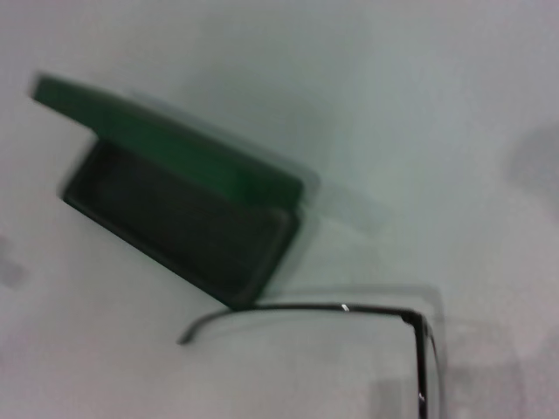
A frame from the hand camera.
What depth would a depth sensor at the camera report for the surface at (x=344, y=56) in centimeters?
33.6 centimeters

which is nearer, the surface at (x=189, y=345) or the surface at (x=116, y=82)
the surface at (x=189, y=345)

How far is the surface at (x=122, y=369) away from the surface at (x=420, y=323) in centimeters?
17.7 centimeters

